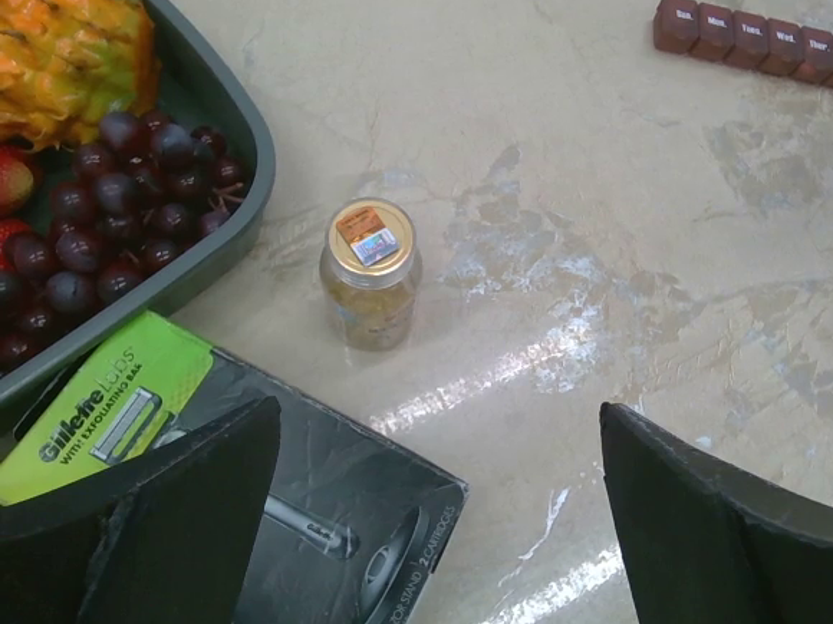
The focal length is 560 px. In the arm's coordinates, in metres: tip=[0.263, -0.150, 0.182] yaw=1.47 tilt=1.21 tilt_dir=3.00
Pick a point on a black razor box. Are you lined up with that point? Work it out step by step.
Black razor box: pixel (346, 518)
Spot straight below the gripper: (418, 466)
Gap right in the image ≈ -0.031 m
Gap up in the image ≈ -0.023 m
Image right, in the arm's axes = (cos(yaw), sin(yaw)) = (cos(1.47), sin(1.47)) = (0.101, 0.995)
Image up, in the arm's axes = (-sin(yaw), cos(yaw)) = (-0.995, 0.101)
Move = gap right × image right + gap up × image up = -0.031 × (0.101, 0.995) + (-0.023) × (-0.995, 0.101) = (0.020, -0.033) m
Goal = tip + move = (0.263, -0.150) + (0.020, -0.033) = (0.283, -0.183) m
Length of the move = √(0.020² + (-0.033)²) = 0.039 m
Lined up (within 0.02 m)? 0.039 ≥ 0.02, so no
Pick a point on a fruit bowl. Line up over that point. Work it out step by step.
Fruit bowl: pixel (237, 131)
Spot straight below the gripper: (418, 466)
Gap right in the image ≈ -0.106 m
Gap up in the image ≈ 0.178 m
Image right, in the arm's axes = (cos(yaw), sin(yaw)) = (cos(1.47), sin(1.47)) = (0.101, 0.995)
Image up, in the arm's axes = (-sin(yaw), cos(yaw)) = (-0.995, 0.101)
Move = gap right × image right + gap up × image up = -0.106 × (0.101, 0.995) + 0.178 × (-0.995, 0.101) = (-0.188, -0.087) m
Goal = tip + move = (0.263, -0.150) + (-0.188, -0.087) = (0.075, -0.237) m
Length of the move = √((-0.188)² + (-0.087)²) = 0.207 m
Already lined up (within 0.02 m)? 0.207 ≥ 0.02, so no
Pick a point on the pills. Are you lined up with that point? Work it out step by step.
Pills: pixel (777, 45)
Spot straight below the gripper: (418, 466)
Gap right in the image ≈ 0.265 m
Gap up in the image ≈ 0.322 m
Image right, in the arm's axes = (cos(yaw), sin(yaw)) = (cos(1.47), sin(1.47)) = (0.101, 0.995)
Image up, in the arm's axes = (-sin(yaw), cos(yaw)) = (-0.995, 0.101)
Move = gap right × image right + gap up × image up = 0.265 × (0.101, 0.995) + 0.322 × (-0.995, 0.101) = (-0.294, 0.296) m
Goal = tip + move = (0.263, -0.150) + (-0.294, 0.296) = (-0.031, 0.146) m
Length of the move = √((-0.294)² + 0.296²) = 0.417 m
Lined up (within 0.02 m)? 0.417 ≥ 0.02, so no
